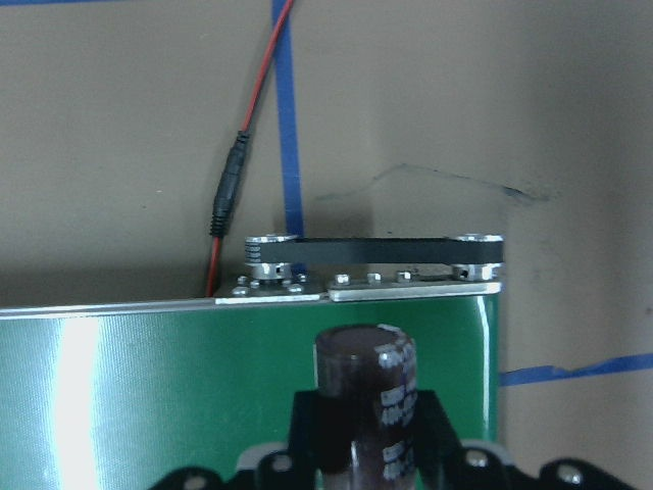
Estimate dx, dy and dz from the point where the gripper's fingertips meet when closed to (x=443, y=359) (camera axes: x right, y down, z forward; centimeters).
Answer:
(4.1, -0.5, 6.0)

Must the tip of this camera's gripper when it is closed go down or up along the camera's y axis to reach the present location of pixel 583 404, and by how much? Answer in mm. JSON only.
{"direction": "down", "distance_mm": 44}

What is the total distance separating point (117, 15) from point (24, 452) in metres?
0.219

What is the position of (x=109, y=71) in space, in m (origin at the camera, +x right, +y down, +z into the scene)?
(-0.120, -0.091, 0.253)

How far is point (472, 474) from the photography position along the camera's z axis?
10.6cm

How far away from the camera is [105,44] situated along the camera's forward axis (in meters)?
0.252

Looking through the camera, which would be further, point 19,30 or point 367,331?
point 19,30

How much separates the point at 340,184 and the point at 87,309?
5.68 inches

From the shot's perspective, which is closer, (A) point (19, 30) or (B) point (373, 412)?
(B) point (373, 412)

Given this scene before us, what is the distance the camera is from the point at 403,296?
0.680 ft

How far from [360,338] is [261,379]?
0.087m

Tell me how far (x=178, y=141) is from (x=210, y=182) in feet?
0.092

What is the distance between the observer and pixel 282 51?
262mm

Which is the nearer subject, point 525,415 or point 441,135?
point 441,135

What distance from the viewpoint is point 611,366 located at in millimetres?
301

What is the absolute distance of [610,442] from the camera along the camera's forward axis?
1.004 ft

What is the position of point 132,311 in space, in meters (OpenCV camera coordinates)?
(-0.085, 0.030, 0.200)

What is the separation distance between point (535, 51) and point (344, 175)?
0.443 ft

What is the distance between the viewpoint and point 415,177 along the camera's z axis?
0.907 feet

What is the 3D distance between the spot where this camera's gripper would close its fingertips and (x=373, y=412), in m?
0.031

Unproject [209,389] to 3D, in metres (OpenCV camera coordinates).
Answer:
(-0.055, 0.065, 0.209)

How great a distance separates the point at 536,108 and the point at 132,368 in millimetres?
259

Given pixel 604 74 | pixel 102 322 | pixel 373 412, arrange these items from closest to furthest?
1. pixel 373 412
2. pixel 102 322
3. pixel 604 74

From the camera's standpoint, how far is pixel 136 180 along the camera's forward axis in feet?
0.852

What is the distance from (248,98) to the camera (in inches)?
10.32

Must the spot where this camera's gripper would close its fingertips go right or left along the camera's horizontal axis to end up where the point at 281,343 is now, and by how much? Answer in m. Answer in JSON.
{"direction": "left", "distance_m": 0.034}

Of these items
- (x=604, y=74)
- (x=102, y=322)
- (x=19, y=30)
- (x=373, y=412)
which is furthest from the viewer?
(x=604, y=74)
